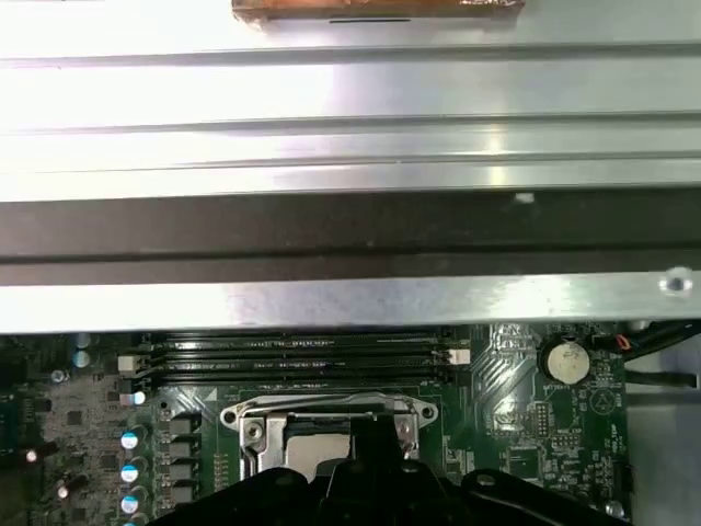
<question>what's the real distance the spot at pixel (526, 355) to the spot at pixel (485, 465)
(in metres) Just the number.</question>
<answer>0.056</answer>
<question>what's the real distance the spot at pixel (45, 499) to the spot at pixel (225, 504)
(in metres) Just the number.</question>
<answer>0.168</answer>
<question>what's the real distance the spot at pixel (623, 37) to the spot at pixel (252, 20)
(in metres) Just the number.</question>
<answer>0.205</answer>
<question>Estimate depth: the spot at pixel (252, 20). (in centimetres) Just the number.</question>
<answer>23.5</answer>
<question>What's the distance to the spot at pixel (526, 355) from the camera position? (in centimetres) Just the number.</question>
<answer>20.8</answer>
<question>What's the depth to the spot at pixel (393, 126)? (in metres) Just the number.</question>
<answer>0.237</answer>
